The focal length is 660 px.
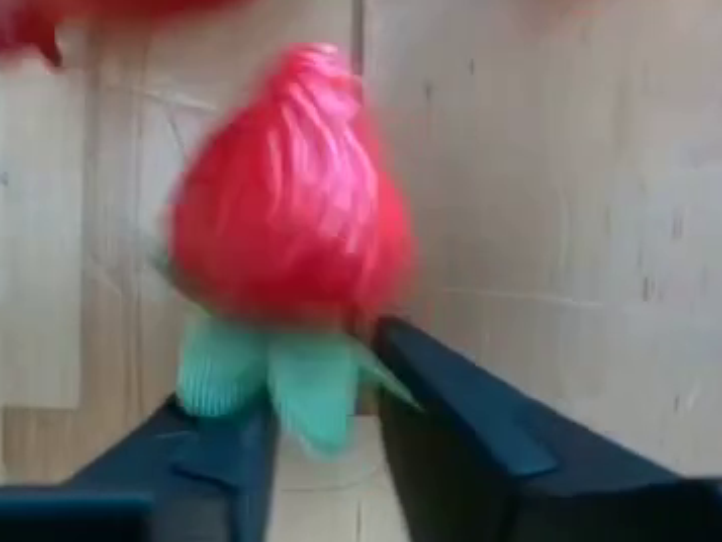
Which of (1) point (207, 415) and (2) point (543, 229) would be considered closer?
(1) point (207, 415)

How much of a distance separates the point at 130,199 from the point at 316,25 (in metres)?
0.042

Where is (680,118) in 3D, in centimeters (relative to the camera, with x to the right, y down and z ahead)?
(5.2, -2.5, 11.6)

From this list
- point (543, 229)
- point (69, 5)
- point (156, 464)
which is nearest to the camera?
point (156, 464)

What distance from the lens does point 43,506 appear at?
34 mm

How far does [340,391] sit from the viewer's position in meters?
0.096

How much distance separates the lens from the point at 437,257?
0.369 feet

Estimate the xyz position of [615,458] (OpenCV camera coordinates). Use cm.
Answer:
(2.4, 1.7, 6.6)

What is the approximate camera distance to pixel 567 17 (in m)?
0.111

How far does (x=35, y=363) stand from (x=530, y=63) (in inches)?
3.79

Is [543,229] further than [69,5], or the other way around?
[543,229]

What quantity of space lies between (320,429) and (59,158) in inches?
2.37

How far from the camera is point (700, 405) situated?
121 millimetres

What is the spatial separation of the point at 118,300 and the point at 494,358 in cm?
6.4

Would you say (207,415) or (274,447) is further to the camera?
(274,447)

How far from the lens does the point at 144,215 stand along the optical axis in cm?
10.6

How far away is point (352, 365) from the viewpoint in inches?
3.85

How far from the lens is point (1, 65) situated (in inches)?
3.94

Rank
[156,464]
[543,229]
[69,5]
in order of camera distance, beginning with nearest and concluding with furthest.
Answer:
[156,464] < [69,5] < [543,229]

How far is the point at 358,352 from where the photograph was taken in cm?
9.9

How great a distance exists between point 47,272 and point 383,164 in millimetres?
58

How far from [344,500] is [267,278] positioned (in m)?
0.045

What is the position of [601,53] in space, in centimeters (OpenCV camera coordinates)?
(3.9, -3.6, 11.3)
